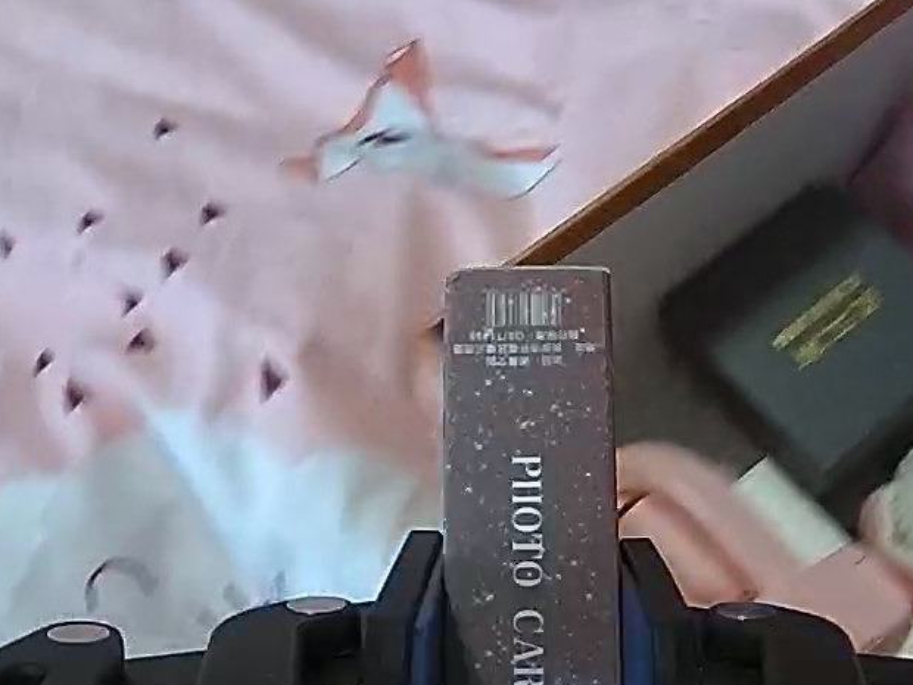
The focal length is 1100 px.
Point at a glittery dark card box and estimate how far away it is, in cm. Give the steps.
Pixel: (532, 570)
Opposite edges: (442, 569), (619, 567)
Span in the image = sqrt((619 - 442)**2 + (569 - 567)**2) = 177 px
Real span ~ 2.2 cm
Depth = focal length * real span / span in the image = 1100 * 2.2 / 177 = 13.7 cm
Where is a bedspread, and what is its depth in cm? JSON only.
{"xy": [121, 52], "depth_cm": 54.2}
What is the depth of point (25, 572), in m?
0.338
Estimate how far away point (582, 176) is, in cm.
42.0
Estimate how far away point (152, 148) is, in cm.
48.6
